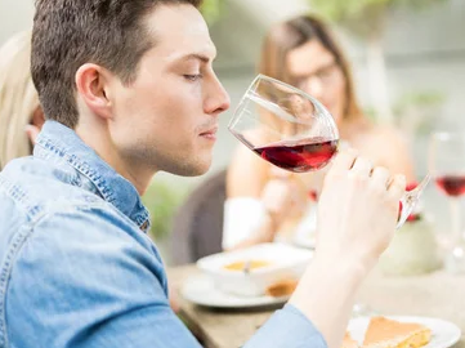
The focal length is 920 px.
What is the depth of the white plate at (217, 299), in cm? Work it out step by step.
Endpoints: (184, 280), (281, 305)
Physical size ≈ 21.0 cm
Size in pixels = √((281 - 184)² + (305 - 280)²) = 100 px
Distance = focal length · physical size / size in pixels = 920 · 21.0 / 100 = 193.2 cm
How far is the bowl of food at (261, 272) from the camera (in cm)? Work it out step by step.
Endpoints: (202, 272), (312, 250)
Physical size ≈ 23.9 cm
Size in pixels = √((312 - 202)² + (272 - 250)²) = 112 px
Distance = focal length · physical size / size in pixels = 920 · 23.9 / 112 = 196.3 cm
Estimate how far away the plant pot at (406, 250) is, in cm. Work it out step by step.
Endpoints: (379, 262), (442, 262)
Physical size ≈ 14.7 cm
Size in pixels = 442 - 379 = 63 px
Distance = focal length · physical size / size in pixels = 920 · 14.7 / 63 = 214.7 cm
